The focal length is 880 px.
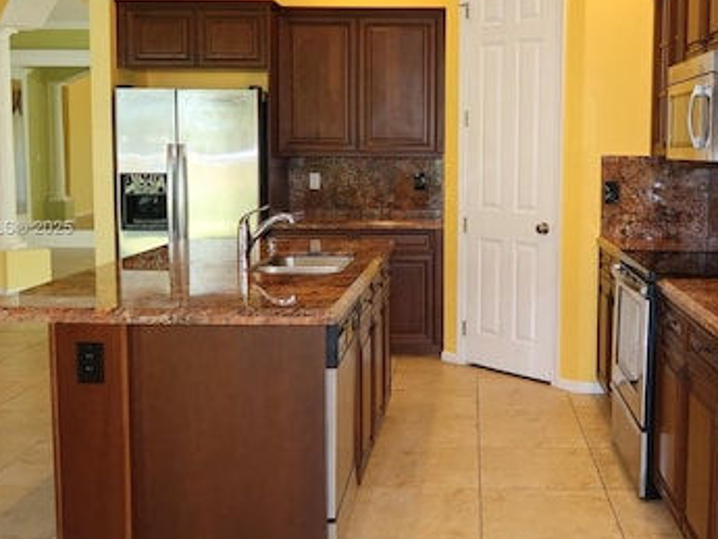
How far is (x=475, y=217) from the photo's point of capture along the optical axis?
5.48m

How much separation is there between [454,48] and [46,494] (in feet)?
11.1

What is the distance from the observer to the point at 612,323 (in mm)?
4166

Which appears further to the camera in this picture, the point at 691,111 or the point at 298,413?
the point at 691,111

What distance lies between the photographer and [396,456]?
4.03 meters

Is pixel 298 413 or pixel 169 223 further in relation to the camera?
pixel 169 223

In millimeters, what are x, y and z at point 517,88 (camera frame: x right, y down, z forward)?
(938, -1076, 5112)

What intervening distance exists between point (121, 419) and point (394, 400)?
89.2 inches

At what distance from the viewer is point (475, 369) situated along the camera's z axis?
18.1ft

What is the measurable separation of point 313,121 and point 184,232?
1144 millimetres

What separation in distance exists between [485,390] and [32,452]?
234 cm

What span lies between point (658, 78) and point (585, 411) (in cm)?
186

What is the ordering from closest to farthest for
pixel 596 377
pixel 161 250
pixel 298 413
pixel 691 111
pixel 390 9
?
pixel 298 413 < pixel 691 111 < pixel 161 250 < pixel 596 377 < pixel 390 9

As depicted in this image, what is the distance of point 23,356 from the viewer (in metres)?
6.17

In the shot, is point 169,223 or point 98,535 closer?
point 98,535

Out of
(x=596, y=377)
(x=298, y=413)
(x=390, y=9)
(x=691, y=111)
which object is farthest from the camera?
(x=390, y=9)

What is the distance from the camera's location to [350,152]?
6117 millimetres

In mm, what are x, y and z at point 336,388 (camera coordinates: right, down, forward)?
(-67, 374, 2838)

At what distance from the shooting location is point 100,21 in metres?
6.25

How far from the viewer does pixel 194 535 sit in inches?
115

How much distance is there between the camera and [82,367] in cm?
282

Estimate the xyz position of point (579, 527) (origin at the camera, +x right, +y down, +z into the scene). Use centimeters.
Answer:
(82, 96, 324)

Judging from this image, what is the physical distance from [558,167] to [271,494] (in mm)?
2828
